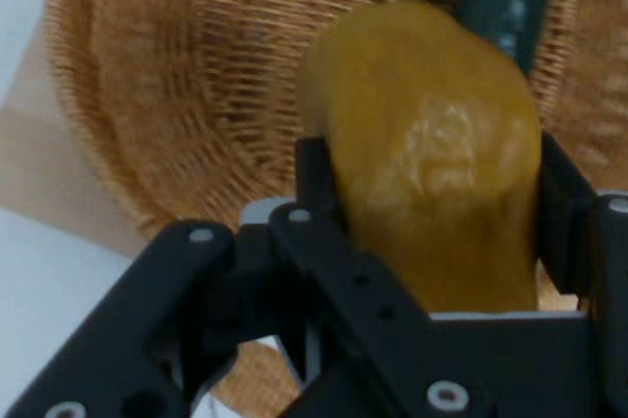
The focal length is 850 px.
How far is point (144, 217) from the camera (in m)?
0.327
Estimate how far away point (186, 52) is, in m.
0.404
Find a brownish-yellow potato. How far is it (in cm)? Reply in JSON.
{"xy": [428, 149], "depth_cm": 16.7}
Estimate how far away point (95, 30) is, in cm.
37.7
